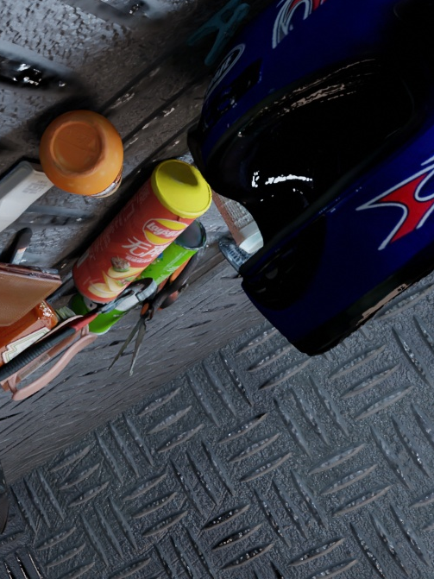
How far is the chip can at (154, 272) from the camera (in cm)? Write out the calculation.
Edges: (76, 315), (198, 220)
Actual span across the view ≈ 20.8 cm
Apparent span = √((198 - 76)² + (315 - 220)²) = 155 px
Focal length ≈ 790 px
Distance = focal length × actual span / apparent span = 790 × 20.8 / 155 = 106.0 cm
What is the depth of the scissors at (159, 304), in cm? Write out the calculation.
Edges: (200, 253), (128, 373)
Actual span across the view ≈ 19.2 cm
Apparent span = √((200 - 128)² + (373 - 253)²) = 140 px
Distance = focal length × actual span / apparent span = 790 × 19.2 / 140 = 108.3 cm
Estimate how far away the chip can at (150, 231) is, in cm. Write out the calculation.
Edges: (76, 288), (199, 171)
Actual span across the view ≈ 19.6 cm
Apparent span = √((199 - 76)² + (288 - 171)²) = 170 px
Distance = focal length × actual span / apparent span = 790 × 19.6 / 170 = 91.1 cm
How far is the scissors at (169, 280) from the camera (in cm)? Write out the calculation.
Edges: (193, 254), (149, 320)
Actual span across the view ≈ 11.7 cm
Apparent span = √((193 - 149)² + (320 - 254)²) = 79 px
Distance = focal length × actual span / apparent span = 790 × 11.7 / 79 = 117.0 cm
